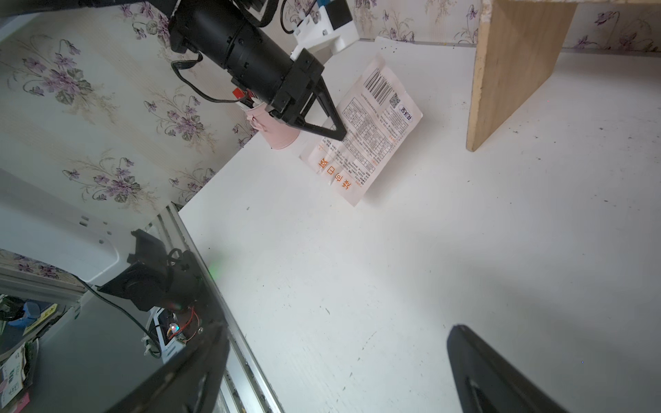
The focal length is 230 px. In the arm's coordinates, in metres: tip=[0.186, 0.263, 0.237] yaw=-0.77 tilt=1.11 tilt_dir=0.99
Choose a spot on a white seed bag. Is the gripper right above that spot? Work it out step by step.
White seed bag: pixel (372, 143)
Where the gripper would land: (405, 366)
Gap right in the picture ≈ 0.009 m, after correcting for the viewing angle (in raw pixels, the point is left of the landing spot)
Gap up in the picture ≈ 0.250 m
Picture right, in the arm's axes = (cos(yaw), sin(yaw)) = (cos(-0.77), sin(-0.77)) = (0.718, -0.696)
Picture up, in the arm's axes = (-sin(yaw), cos(yaw)) = (0.696, 0.718)
Move = gap right × picture right + gap up × picture up = 0.009 × (0.718, -0.696) + 0.250 × (0.696, 0.718) = (0.180, 0.173) m
Target = tip + move = (0.186, 0.263) + (0.180, 0.173) = (0.366, 0.436) m
Distance to move = √(0.180² + 0.173²) = 0.250 m
Lined up (within 0.02 m)? 0.250 ≥ 0.02, so no
